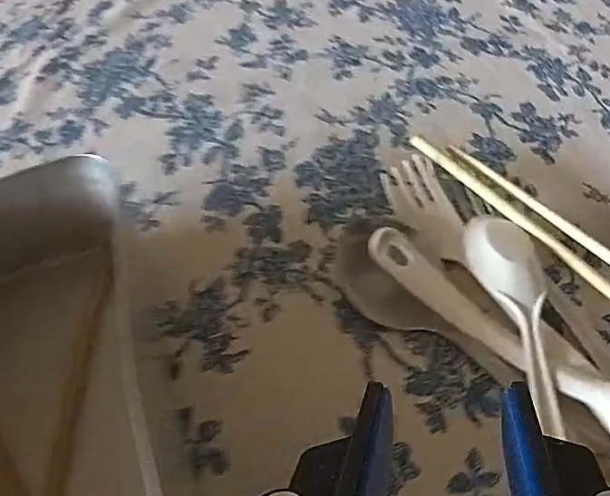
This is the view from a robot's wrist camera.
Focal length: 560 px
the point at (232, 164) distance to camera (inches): 11.4
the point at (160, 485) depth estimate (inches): 5.1
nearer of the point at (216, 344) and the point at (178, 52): point at (216, 344)
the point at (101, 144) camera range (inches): 12.3
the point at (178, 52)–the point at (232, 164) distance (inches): 5.7
